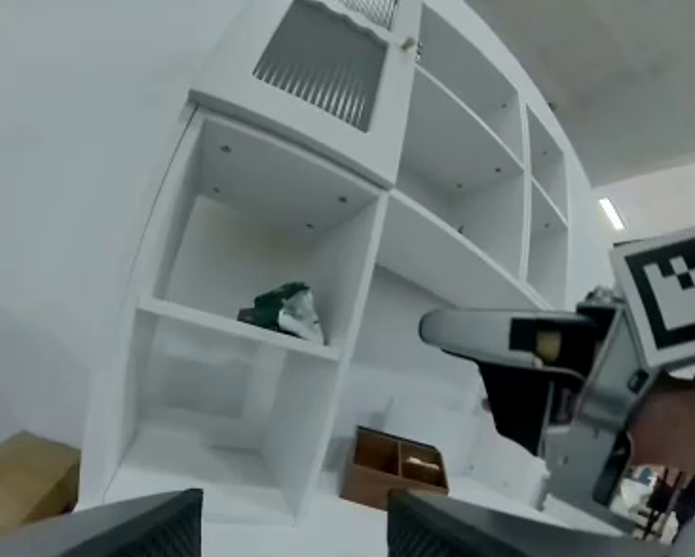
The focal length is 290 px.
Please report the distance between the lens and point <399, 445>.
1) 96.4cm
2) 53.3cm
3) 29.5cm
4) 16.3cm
2
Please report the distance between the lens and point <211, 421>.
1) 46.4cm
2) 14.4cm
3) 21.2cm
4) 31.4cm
1
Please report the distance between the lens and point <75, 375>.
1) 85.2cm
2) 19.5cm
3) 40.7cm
3
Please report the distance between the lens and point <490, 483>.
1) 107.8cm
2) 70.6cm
2
